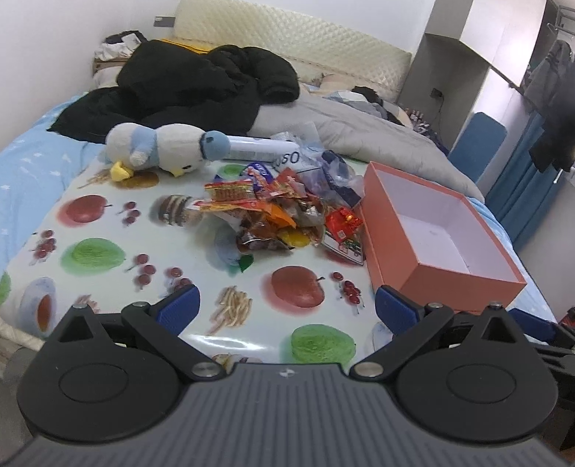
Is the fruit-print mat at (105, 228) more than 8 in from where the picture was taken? yes
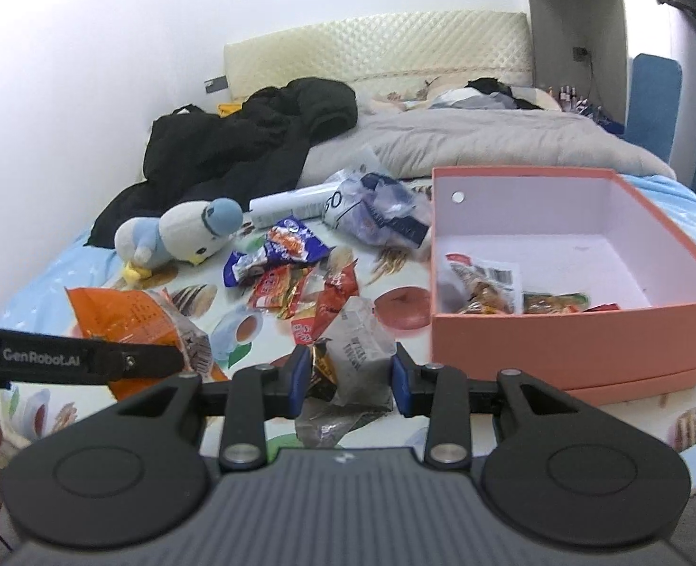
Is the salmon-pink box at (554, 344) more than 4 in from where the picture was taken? yes
